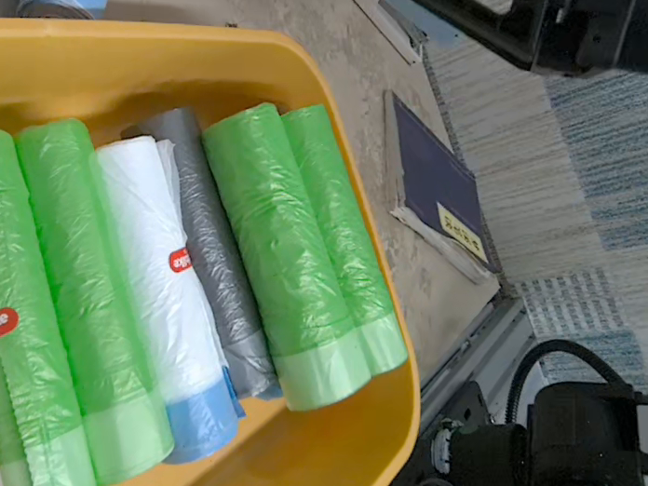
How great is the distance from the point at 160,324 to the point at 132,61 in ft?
0.392

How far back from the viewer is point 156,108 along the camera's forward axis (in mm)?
351

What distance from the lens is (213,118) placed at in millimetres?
411

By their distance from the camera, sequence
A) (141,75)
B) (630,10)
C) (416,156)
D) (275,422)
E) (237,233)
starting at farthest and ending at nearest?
1. (416,156)
2. (275,422)
3. (237,233)
4. (141,75)
5. (630,10)

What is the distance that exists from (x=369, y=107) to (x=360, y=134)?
0.133 feet

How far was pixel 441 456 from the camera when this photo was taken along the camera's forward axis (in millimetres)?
548

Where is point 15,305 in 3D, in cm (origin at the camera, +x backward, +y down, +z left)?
(-23.0, 2.4, 12.2)

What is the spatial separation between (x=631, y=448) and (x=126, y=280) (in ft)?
1.207

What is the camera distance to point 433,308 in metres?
0.623

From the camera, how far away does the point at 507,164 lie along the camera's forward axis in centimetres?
80.5

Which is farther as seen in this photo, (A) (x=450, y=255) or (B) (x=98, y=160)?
(A) (x=450, y=255)

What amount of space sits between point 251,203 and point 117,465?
137 mm

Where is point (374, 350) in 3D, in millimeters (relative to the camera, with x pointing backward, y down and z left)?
(-362, 53, -23)

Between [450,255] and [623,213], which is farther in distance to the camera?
[623,213]

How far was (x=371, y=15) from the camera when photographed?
649 millimetres

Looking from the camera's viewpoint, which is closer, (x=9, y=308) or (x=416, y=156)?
(x=9, y=308)

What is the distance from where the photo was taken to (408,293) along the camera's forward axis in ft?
1.933

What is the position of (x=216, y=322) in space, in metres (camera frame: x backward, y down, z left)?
(-0.321, 0.038, 0.057)

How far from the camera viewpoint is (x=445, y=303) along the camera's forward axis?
0.646 meters

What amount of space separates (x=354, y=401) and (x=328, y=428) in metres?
0.023

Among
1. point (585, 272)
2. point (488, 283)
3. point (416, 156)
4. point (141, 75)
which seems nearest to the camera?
point (141, 75)

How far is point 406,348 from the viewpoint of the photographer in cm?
38.6

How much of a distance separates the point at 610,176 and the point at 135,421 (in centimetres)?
64.3
